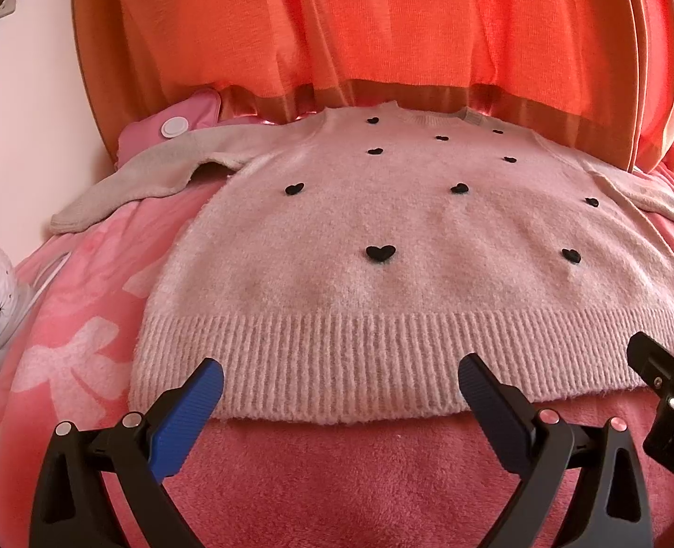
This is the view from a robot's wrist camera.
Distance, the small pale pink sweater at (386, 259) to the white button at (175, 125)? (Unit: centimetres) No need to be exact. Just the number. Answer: 46
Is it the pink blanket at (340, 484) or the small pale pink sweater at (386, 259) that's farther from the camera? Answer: small pale pink sweater
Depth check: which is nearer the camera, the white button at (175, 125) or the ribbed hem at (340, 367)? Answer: ribbed hem
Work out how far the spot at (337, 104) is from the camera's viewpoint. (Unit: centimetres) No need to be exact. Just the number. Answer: 46
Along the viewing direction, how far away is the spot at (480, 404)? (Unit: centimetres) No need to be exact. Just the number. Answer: 8
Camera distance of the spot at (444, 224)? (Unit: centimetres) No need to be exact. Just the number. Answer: 20
